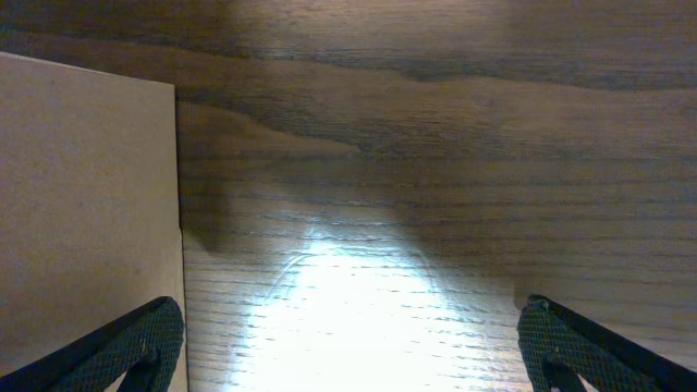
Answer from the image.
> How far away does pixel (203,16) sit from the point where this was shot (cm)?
Estimated at 10.5cm.
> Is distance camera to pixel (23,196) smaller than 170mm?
yes
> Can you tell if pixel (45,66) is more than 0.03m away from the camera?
yes
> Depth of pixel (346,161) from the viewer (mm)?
Roughly 105mm from the viewpoint.
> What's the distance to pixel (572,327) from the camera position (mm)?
I'd say 73mm.
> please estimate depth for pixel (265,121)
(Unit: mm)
It's 107mm away.
